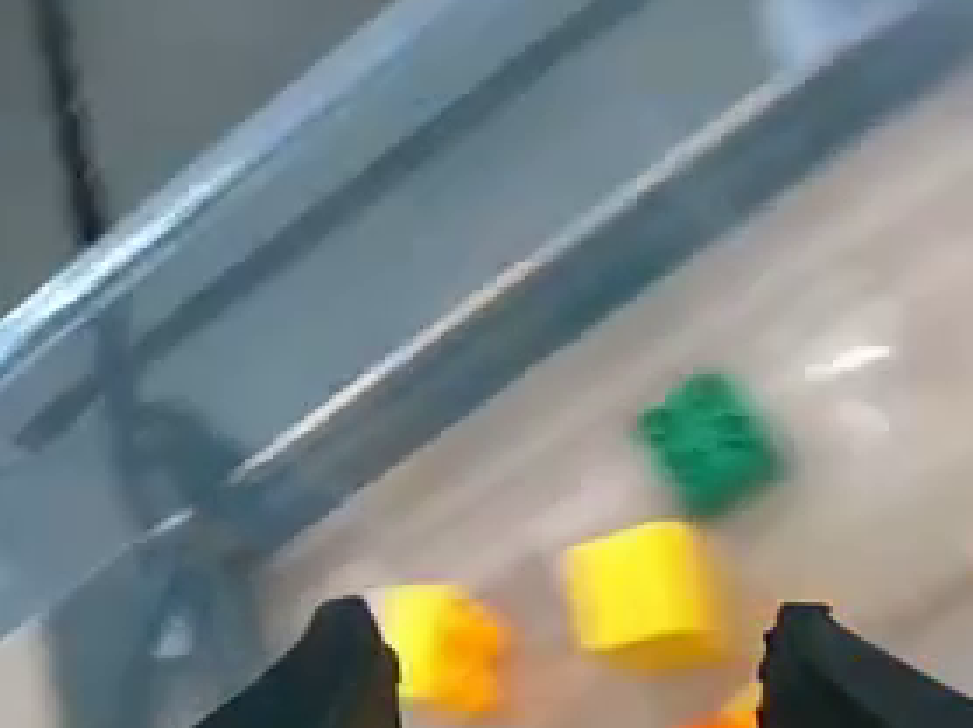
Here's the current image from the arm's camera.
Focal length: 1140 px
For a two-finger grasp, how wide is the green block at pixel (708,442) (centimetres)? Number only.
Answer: 3.2
